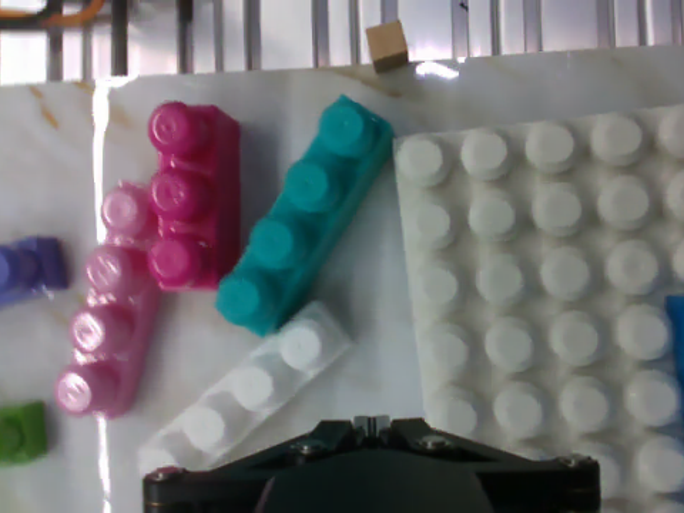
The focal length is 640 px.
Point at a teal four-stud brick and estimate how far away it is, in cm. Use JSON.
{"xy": [304, 214], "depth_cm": 31.9}
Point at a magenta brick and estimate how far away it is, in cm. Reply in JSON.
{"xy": [190, 193], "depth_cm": 31.5}
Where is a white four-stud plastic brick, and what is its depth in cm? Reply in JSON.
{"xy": [250, 388], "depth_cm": 32.9}
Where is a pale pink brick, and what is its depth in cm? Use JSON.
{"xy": [110, 308], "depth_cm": 34.1}
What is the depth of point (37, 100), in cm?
38.3
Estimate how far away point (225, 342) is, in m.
0.368
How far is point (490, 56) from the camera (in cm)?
36.1
